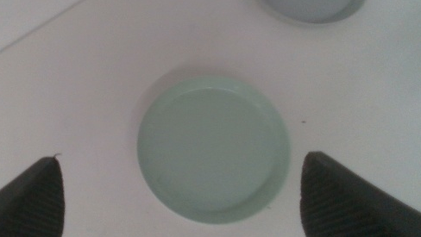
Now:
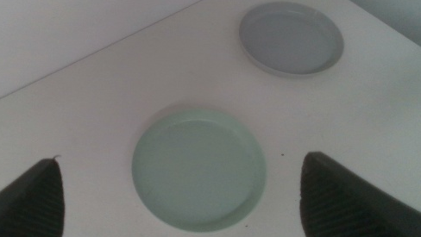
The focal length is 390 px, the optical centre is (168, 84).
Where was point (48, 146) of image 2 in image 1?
[36, 131]
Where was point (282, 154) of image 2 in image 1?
[305, 122]
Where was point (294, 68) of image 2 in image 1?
[313, 14]
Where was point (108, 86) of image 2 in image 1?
[96, 47]
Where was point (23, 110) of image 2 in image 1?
out of view
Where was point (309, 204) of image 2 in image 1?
on the gripper
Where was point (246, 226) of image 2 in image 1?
[270, 209]
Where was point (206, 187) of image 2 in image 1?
[223, 168]
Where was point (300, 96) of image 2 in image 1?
[321, 49]
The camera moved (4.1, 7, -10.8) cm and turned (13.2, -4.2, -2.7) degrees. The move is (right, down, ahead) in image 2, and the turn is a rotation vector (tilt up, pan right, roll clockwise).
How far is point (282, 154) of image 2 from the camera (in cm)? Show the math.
Match in image 1: (305, 122)
Lens distortion: small
Corrected for the turn = (305, 122) rotated by (-13.2, 4.2, 2.7) degrees = (342, 227)
Shift in y = 227 − 154 = 73 px
Pixels from centre = 227 − 84 = 143 px
Depth = (focal length × move down − pixels from centre × move ahead) / shift = (390 × 7 − 143 × (-10.8)) / 73 = (2730 − (-1544.4)) / 73 = 4274.4 / 73 = 58.6 cm
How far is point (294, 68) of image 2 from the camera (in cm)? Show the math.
Match in image 1: (313, 14)
Lens distortion: small
Corrected for the turn = (313, 14) rotated by (-13.2, 4.2, 2.7) degrees = (346, 112)
Shift in x = 346 − 294 = 52 px
Pixels from centre = 346 − 168 = 178 px
Depth = (focal length × move right − pixels from centre × move ahead) / shift = (390 × 4.1 − 178 × (-10.8)) / 52 = (1599 − (-1922.4)) / 52 = 3521.4 / 52 = 67.7 cm
